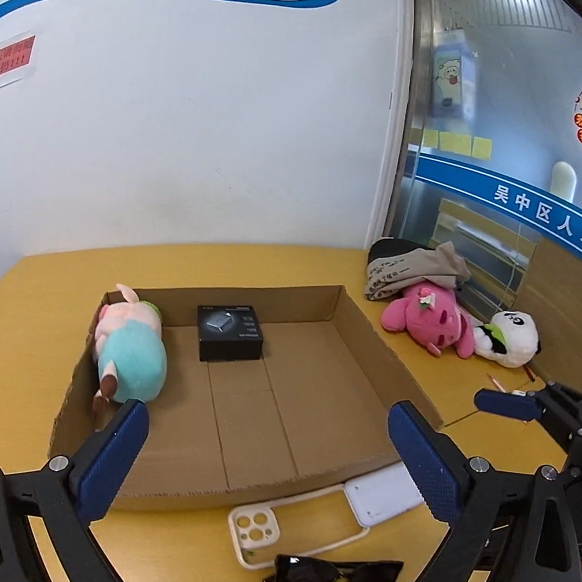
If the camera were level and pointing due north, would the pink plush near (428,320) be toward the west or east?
east
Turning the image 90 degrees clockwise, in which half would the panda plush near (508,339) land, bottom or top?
bottom
